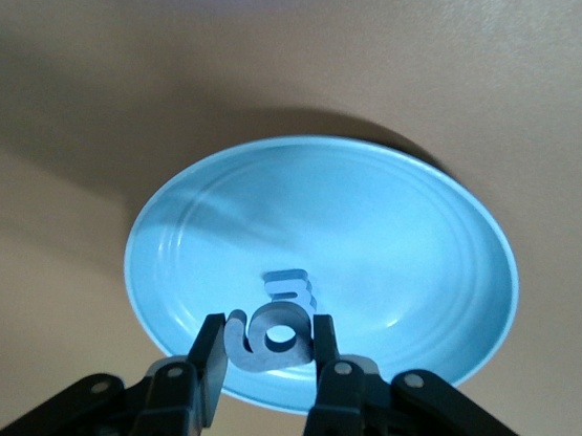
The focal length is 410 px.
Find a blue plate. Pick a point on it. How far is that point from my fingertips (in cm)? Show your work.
Where the fingertips would meet: pixel (269, 333), depth ≈ 16.4 cm
Blue plate: pixel (406, 258), depth ≈ 20.9 cm
Forward = object depth - fingertip depth = 20.9 - 16.4 = 4.5 cm
Right of the fingertips ≈ 6.8 cm
Down from the fingertips ≈ -2.2 cm
Straight-line distance = √(forward² + right² + down²) = √(4.5² + 6.8² + (-2.2)²) = 8.4 cm
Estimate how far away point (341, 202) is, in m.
0.19
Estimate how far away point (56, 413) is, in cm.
9.7
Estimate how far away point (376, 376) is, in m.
0.12
